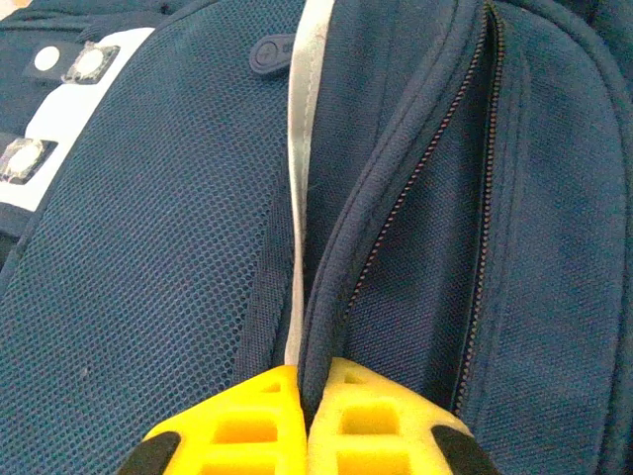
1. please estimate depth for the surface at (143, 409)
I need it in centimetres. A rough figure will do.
11 centimetres.
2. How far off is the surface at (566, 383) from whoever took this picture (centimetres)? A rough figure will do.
10 centimetres.
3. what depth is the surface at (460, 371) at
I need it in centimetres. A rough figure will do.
10 centimetres.
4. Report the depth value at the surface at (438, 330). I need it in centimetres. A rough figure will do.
10 centimetres.
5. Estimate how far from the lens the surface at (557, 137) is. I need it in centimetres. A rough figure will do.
12 centimetres.
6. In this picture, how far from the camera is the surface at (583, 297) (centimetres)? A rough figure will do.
11 centimetres.
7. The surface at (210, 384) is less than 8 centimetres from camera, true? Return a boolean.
False
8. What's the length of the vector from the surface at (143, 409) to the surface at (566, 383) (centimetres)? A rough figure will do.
11 centimetres.
